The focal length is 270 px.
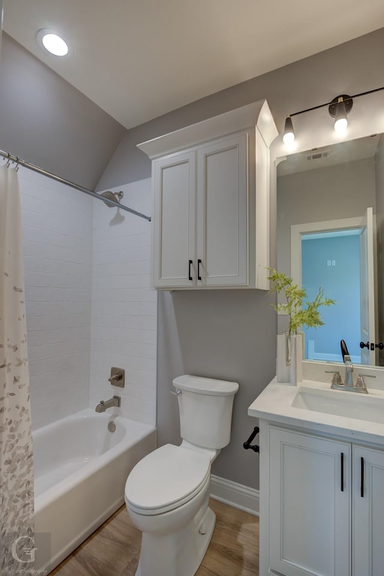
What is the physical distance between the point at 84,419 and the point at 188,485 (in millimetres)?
1358

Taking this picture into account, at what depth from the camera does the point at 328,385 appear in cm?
143

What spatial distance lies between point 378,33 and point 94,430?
3.22 m

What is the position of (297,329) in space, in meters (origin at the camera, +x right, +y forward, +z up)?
(0.59, 1.53, -0.23)

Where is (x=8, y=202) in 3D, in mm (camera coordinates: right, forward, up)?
(-811, 1204, 378)

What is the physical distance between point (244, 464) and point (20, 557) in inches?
47.9

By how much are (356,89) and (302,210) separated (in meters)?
0.68

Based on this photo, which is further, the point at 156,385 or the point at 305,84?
the point at 156,385

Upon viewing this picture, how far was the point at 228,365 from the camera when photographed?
179 centimetres

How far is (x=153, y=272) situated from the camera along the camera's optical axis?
5.84 feet

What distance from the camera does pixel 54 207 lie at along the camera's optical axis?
222 centimetres

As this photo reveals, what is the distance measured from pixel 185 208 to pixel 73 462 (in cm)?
210

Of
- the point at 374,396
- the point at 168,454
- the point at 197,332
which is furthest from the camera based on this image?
the point at 197,332

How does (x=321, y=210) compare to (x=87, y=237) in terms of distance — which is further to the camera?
(x=87, y=237)

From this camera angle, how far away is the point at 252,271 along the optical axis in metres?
1.46

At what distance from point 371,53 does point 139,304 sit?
6.91ft

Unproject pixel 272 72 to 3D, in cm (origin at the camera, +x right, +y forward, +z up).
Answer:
(51, 174, 137)

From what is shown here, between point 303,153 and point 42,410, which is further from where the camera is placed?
point 42,410

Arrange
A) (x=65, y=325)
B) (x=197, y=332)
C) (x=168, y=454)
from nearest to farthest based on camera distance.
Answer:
(x=168, y=454) → (x=197, y=332) → (x=65, y=325)

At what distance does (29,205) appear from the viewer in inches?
80.5

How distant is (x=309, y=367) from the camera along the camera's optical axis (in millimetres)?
1528

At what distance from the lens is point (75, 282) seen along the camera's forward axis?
2377mm

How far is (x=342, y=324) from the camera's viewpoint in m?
1.49
